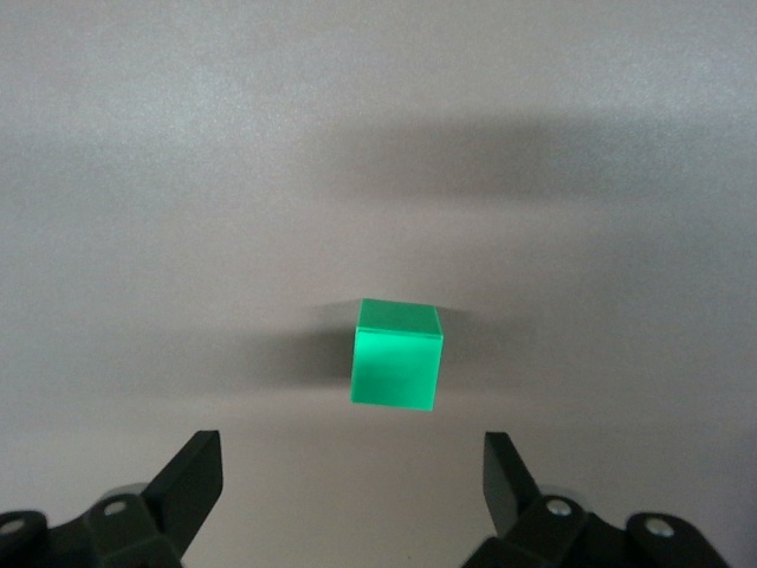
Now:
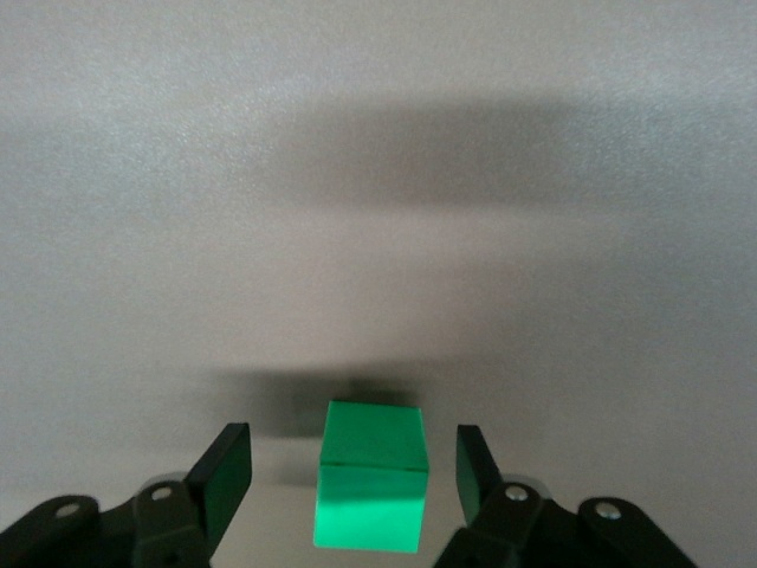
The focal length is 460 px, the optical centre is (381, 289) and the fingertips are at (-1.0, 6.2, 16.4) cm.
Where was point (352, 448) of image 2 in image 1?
[381, 324]
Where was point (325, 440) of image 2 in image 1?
[360, 320]
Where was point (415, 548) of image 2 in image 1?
[433, 411]
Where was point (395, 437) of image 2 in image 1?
[415, 319]
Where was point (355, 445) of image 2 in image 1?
[384, 322]
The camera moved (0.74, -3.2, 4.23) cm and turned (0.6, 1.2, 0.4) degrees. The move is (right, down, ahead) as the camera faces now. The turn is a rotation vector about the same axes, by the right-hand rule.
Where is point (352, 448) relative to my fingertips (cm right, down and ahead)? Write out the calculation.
Match in image 1: (381, 324)
Lens distortion: small
With the camera's turn undone = (381, 324) rotated by (-0.6, -1.2, -0.4) degrees = (372, 329)
Disparity in y = 329 - 448 = -119 px
Pixels from centre = 329 - 289 = 40 px
Depth = (focal length * move down - pixels from centre * move ahead) / disparity = (460 * (-3.2) - 40 * 4.23) / (-119) = (-1472 - 169.2) / (-119) = -1641.2 / (-119) = 13.8 cm
Right of the camera = (x - centre x) * depth / focal length = (352 - 381) * 13.8 / 460 = -0.9 cm
Down from the camera = (y - centre y) * depth / focal length = (448 - 289) * 13.8 / 460 = 4.8 cm
From the fingertips = (right, down, depth) - fingertips = (-0.9, 4.8, 13.8) - (-1.0, 6.2, 16.4) = (0.1, -1.4, -2.6) cm
Is that point where the fingertips would close? maybe
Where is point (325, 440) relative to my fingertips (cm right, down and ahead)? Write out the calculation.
Match in image 1: (360, 320)
Lens distortion: small
With the camera's turn undone = (360, 320) rotated by (-0.6, -1.2, -0.4) degrees = (351, 325)
Disparity in y = 325 - 440 = -115 px
Pixels from centre = 325 - 289 = 36 px
Depth = (focal length * move down - pixels from centre * move ahead) / disparity = (460 * (-3.2) - 36 * 4.23) / (-115) = (-1472 - 152.28) / (-115) = -1624.28 / (-115) = 14.1 cm
Right of the camera = (x - centre x) * depth / focal length = (325 - 381) * 14.1 / 460 = -1.7 cm
Down from the camera = (y - centre y) * depth / focal length = (440 - 289) * 14.1 / 460 = 4.6 cm
From the fingertips = (right, down, depth) - fingertips = (-1.7, 4.6, 14.1) - (-1.0, 6.2, 16.4) = (-0.7, -1.6, -2.3) cm
Is that point where the fingertips would close? maybe
